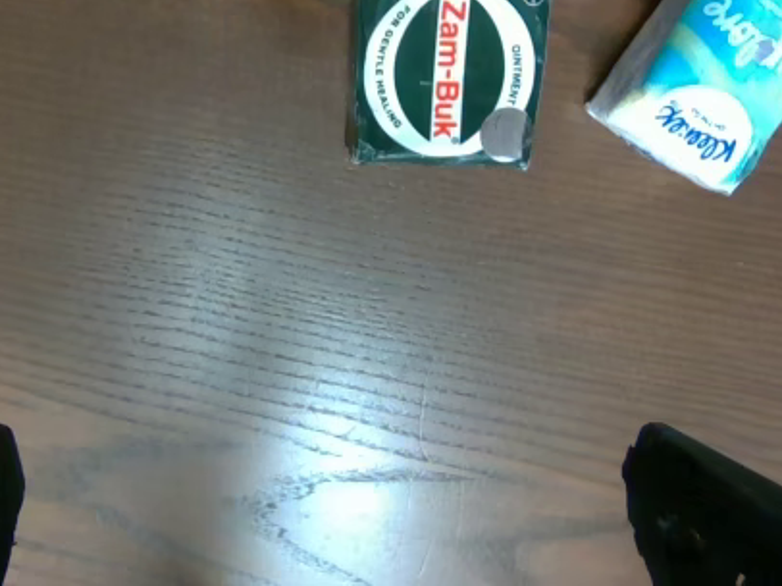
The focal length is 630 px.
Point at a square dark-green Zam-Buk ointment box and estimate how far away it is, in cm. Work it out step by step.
Location: (451, 27)
Opposite edges: (357, 60), (542, 72)
Span in the image = sqrt((542 - 357)**2 + (72 - 60)**2) = 185 px
Actual span ~ 6.0 cm
Distance from the camera = focal length * actual span / span in the image = 630 * 6.0 / 185 = 20.4 cm
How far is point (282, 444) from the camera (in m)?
0.270
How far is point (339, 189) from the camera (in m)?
0.238
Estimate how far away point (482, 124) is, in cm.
20.5
